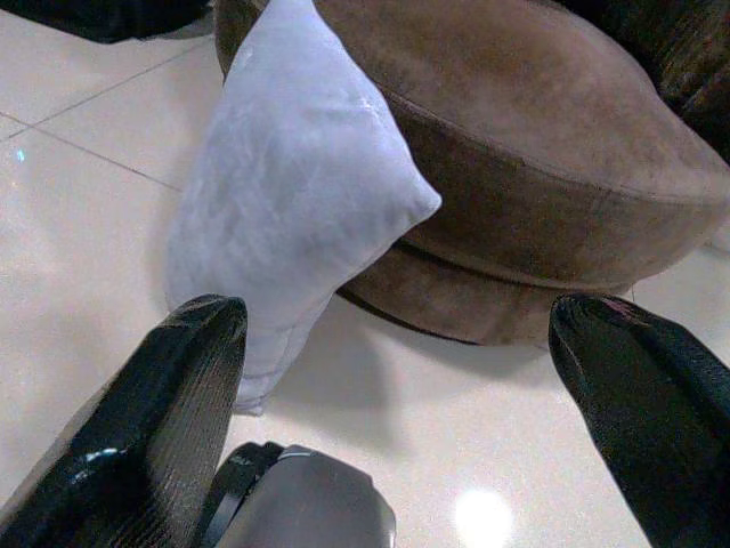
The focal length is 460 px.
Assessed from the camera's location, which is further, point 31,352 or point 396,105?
point 31,352

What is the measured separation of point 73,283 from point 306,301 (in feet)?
1.248

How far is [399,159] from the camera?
32.6 centimetres

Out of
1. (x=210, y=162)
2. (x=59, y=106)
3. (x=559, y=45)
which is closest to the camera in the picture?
(x=210, y=162)

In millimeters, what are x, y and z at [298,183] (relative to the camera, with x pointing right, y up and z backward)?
(-49, 65, -347)

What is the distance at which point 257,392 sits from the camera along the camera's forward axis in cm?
53.6

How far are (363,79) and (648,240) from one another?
14.20 inches

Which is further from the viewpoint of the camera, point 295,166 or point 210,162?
point 210,162

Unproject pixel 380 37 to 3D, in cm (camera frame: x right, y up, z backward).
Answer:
(1.6, 22.7, -45.1)

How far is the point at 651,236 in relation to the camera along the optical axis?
50.5 cm

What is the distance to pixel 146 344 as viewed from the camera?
71 mm

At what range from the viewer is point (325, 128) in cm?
34.4

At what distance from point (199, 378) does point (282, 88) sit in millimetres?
344

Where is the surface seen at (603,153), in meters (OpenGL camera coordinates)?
(0.229, 0.111, -0.440)

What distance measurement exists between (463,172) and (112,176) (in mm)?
616

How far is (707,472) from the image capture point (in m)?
0.062

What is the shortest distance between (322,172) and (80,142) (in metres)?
0.691

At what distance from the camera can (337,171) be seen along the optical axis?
335 mm

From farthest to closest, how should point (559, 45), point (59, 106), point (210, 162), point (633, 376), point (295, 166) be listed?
1. point (59, 106)
2. point (559, 45)
3. point (210, 162)
4. point (295, 166)
5. point (633, 376)

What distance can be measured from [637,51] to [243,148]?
0.626 m

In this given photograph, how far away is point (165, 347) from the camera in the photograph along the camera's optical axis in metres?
0.070

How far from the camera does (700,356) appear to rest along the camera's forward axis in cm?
6.8

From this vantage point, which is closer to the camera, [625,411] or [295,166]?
[625,411]
